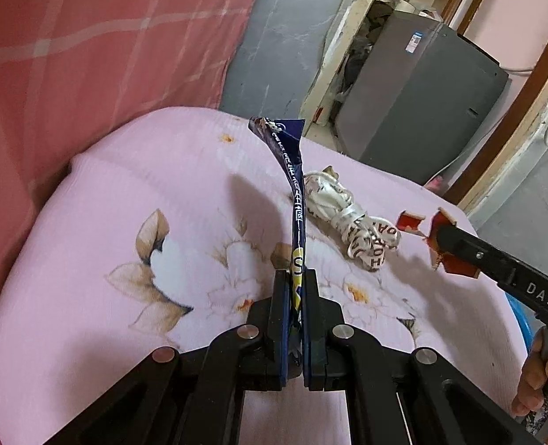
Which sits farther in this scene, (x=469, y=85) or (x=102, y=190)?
(x=469, y=85)

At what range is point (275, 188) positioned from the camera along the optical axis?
0.712 ft

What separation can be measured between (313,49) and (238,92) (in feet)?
0.71

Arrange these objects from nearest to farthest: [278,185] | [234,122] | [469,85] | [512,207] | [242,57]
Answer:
1. [278,185]
2. [234,122]
3. [242,57]
4. [512,207]
5. [469,85]

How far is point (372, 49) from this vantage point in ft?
3.77

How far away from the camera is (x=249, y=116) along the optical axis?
0.68 meters

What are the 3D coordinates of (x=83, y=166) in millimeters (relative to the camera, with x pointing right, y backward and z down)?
(-139, -158, -38)

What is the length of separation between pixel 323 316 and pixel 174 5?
0.26 m

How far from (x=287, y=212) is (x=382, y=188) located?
14.4 centimetres

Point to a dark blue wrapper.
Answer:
(295, 194)

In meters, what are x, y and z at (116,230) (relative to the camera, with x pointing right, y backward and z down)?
(-0.091, -0.138, 0.005)

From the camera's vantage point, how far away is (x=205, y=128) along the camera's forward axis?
0.769 feet

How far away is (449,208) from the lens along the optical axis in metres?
0.32

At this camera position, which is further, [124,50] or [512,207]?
[512,207]

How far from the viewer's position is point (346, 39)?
0.52 meters

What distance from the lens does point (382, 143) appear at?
1.09m

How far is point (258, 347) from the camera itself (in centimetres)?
7.3

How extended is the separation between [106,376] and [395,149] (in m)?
1.25
